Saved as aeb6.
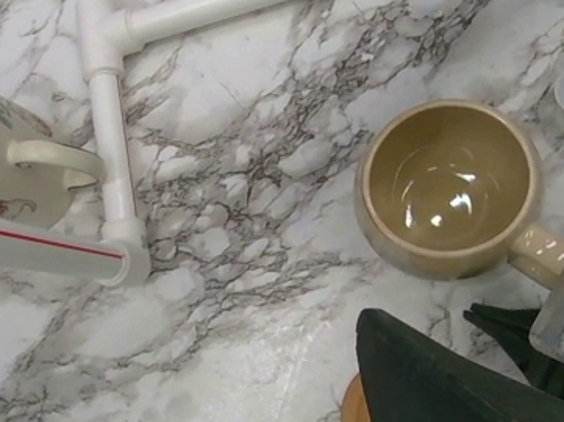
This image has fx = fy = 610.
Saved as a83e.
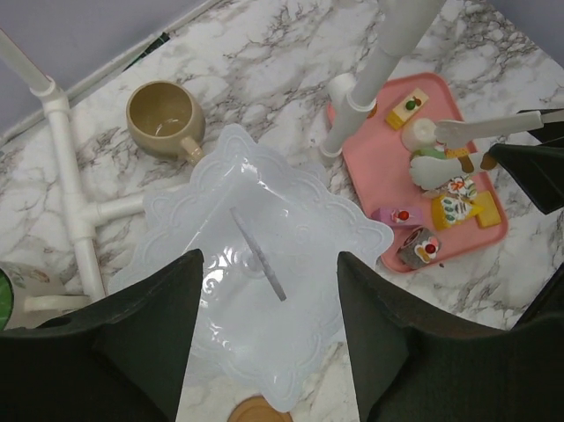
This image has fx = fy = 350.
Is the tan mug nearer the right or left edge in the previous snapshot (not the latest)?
right
